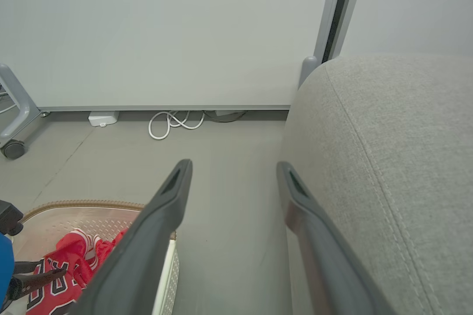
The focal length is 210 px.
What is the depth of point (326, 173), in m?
0.23
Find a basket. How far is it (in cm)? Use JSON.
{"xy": [100, 217], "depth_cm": 38.4}
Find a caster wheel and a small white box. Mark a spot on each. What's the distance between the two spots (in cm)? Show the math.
Caster wheel: pixel (12, 150), depth: about 64.2 cm
Small white box: pixel (102, 118), depth: about 75.5 cm
Gap across the image: about 25.5 cm
Depth gap = 75.5 - 64.2 = 11.3 cm
Straight-line distance = sqrt(gap across the image^2 + depth gap^2) = sqrt(25.5^2 + 11.3^2) = 27.9 cm
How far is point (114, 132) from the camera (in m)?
0.74
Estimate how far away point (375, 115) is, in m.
0.22
